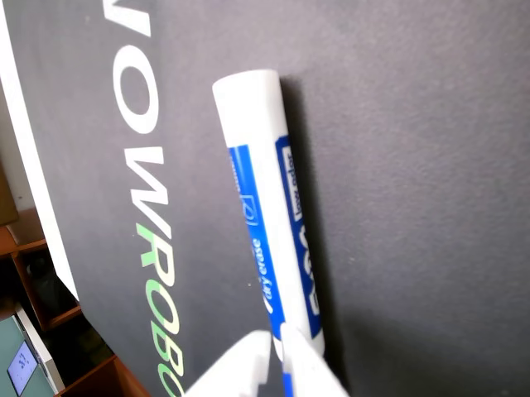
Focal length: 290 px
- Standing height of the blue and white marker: 17 millimetres.
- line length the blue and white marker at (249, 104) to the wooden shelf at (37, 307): 1771 millimetres.
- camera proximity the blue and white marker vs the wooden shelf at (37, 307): The blue and white marker.
